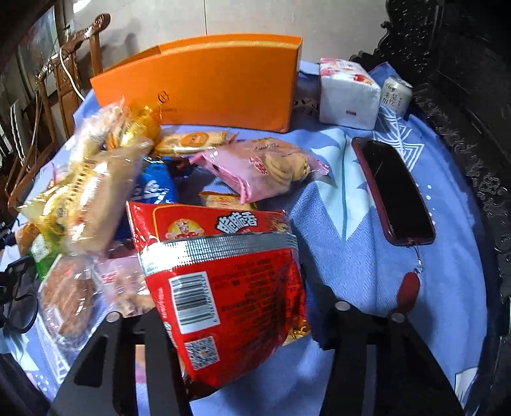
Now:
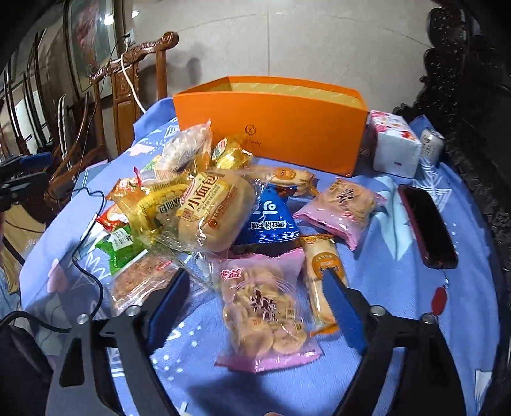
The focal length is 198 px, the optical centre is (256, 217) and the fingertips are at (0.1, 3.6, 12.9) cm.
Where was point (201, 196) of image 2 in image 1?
[75, 191]
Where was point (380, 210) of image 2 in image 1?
[322, 173]
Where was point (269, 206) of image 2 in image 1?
[152, 187]
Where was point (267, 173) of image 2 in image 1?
[175, 143]
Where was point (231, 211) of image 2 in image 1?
[99, 203]
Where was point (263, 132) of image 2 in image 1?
[179, 96]
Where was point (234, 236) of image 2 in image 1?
[108, 231]
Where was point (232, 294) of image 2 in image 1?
[111, 302]
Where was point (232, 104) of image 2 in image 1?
[145, 73]
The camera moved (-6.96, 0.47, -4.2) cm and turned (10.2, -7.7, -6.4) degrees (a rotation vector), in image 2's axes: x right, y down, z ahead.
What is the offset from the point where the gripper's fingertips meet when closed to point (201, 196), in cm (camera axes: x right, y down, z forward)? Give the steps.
Same point in image 1: (75, 191)
Lens distortion: too large to triangulate
Depth by eye ≈ 15.8 cm
Right of the camera ≈ -4.6 cm
Down from the camera ≈ -1.8 cm
Offset = (right, down, depth) - fingertips = (-4.6, -1.8, 15.8) - (0.1, 3.6, 12.9) = (-4.7, -5.4, 2.9) cm
Between the fingers? no
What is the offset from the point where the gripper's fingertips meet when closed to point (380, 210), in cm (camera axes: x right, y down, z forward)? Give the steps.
Same point in image 1: (322, 173)
Lens distortion: too large to triangulate
Depth by eye ≈ 22.1 cm
Right of the camera ≈ 16.2 cm
Down from the camera ≈ -1.0 cm
Offset = (right, down, depth) - fingertips = (16.2, -1.0, 22.1) - (0.1, 3.6, 12.9) = (16.1, -4.6, 9.2) cm
Between the fingers? no
